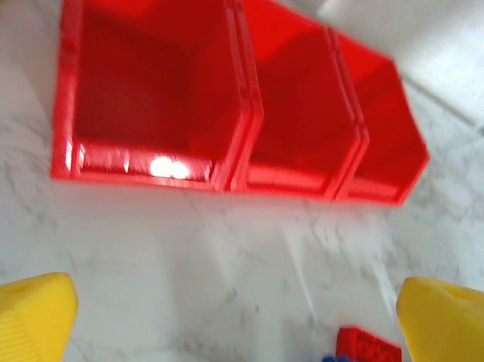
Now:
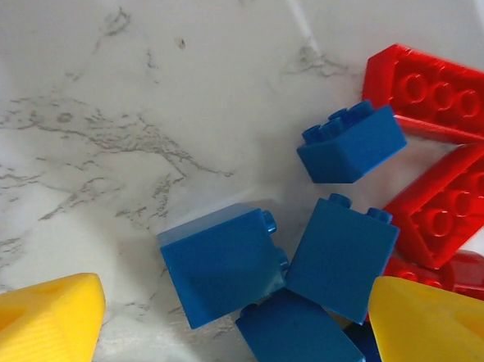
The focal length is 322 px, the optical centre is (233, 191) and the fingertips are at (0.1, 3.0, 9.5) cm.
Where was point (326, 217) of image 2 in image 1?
out of view
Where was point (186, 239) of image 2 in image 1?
out of view
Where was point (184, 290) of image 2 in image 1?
out of view
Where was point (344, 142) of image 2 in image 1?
out of view
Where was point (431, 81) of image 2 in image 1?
[371, 347]
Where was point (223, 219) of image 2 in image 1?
out of view
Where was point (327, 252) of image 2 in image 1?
out of view
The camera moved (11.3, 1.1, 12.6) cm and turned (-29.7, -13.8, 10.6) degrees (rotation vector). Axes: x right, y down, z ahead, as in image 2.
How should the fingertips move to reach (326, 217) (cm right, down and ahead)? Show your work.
Same point in image 1: out of view, so can't triangulate
Estimated depth ≈ 12.6 cm
Right of the camera = (x − centre x) × depth ÷ focal length = (326 − 233) × 12.6 ÷ 322 = 3.6 cm
Down from the camera = (y − centre y) × depth ÷ focal length = (217 − 191) × 12.6 ÷ 322 = 1.0 cm
From the fingertips = (right, down, depth) − fingertips = (3.6, 1.0, 12.6) − (0.1, 3.0, 9.5) = (3.5, -2.0, 3.1) cm
Between the fingers? no
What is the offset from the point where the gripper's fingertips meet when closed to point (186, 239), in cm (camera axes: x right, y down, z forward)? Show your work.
Same point in image 1: out of view, so can't triangulate
Estimated depth ≈ 11.1 cm
Right of the camera = (x − centre x) × depth ÷ focal length = (186 − 233) × 11.1 ÷ 322 = -1.6 cm
Down from the camera = (y − centre y) × depth ÷ focal length = (239 − 191) × 11.1 ÷ 322 = 1.7 cm
From the fingertips = (right, down, depth) − fingertips = (-1.6, 1.7, 11.1) − (0.1, 3.0, 9.5) = (-1.7, -1.3, 1.6) cm
Between the fingers? no
